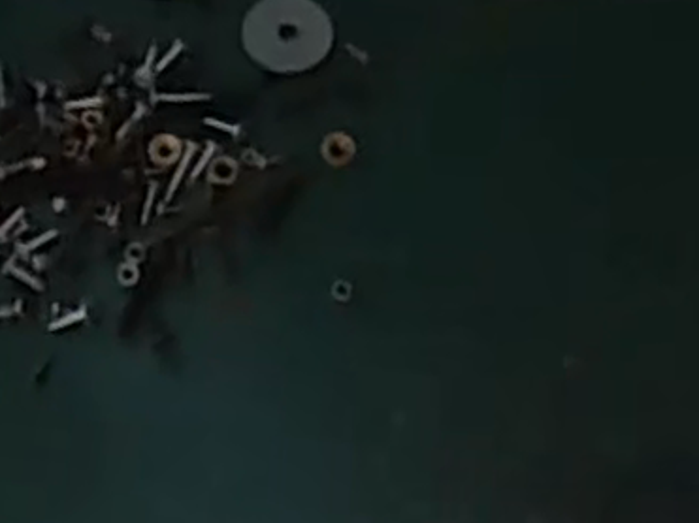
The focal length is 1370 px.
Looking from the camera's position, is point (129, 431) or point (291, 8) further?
point (291, 8)

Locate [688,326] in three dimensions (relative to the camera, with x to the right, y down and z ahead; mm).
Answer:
(107, 21, 432)

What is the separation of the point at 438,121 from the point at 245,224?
0.072 meters

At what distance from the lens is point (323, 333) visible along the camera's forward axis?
0.426 meters

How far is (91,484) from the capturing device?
0.407m

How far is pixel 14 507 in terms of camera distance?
0.402 meters

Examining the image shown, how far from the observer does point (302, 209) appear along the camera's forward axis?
0.438m

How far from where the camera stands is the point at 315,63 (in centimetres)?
45.2

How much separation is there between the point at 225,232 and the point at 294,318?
0.036 meters

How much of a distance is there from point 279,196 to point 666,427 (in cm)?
14.1

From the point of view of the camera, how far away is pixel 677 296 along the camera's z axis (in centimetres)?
43.5

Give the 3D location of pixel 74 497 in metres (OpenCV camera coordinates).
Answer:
(-0.082, 0.070, 0.404)

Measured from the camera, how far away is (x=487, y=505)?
1.338ft

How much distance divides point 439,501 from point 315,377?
5.4 centimetres

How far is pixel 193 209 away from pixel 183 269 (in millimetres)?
20

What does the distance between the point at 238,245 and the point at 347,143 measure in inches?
1.93

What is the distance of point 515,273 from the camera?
1.409 ft

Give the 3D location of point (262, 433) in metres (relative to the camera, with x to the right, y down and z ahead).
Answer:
(-0.027, 0.053, 0.416)

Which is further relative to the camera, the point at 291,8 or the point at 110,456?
the point at 291,8

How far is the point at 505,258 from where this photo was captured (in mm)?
431
